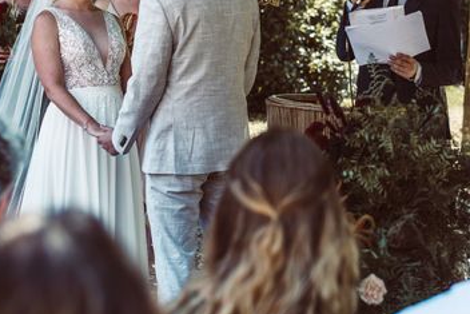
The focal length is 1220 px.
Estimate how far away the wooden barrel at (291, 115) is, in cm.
676.6
